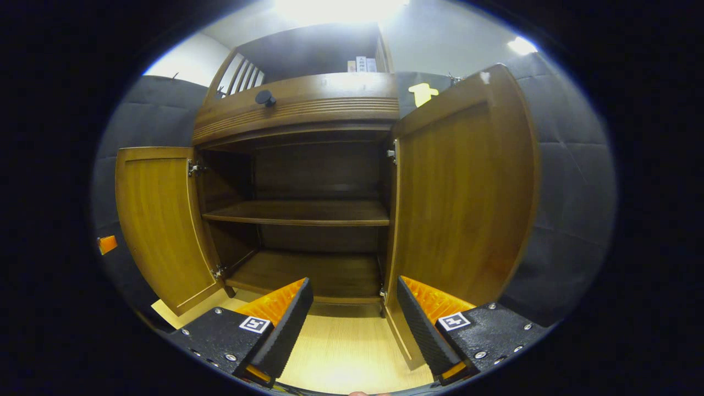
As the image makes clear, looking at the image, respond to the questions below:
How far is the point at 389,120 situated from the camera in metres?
0.320

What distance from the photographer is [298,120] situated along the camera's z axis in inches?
12.63

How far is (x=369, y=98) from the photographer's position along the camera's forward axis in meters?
0.308

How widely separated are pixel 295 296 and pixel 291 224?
0.288 meters

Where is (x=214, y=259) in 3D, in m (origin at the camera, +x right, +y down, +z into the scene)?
(-0.464, 0.219, 0.423)

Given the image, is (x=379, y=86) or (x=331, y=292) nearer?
(x=379, y=86)

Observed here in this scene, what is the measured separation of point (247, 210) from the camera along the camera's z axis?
47.0 centimetres

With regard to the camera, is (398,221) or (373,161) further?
(373,161)

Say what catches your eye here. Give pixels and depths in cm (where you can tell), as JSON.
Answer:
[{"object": "pale wooden table", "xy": [341, 352]}, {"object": "shoe cabinet", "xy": [308, 165], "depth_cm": 68.1}, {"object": "dark knob", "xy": [265, 97], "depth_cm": 28.1}]

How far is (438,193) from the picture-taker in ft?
0.615

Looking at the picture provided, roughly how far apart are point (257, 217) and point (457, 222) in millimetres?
426

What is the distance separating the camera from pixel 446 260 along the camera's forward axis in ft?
0.537

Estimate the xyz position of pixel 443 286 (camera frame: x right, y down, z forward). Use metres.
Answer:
(0.103, 0.108, 0.159)

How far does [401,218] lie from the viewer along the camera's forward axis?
0.317 m

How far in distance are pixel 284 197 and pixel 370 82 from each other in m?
0.587

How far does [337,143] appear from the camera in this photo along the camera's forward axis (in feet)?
2.180

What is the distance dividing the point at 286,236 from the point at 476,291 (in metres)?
0.780

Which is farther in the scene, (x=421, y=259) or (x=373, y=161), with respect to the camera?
(x=373, y=161)
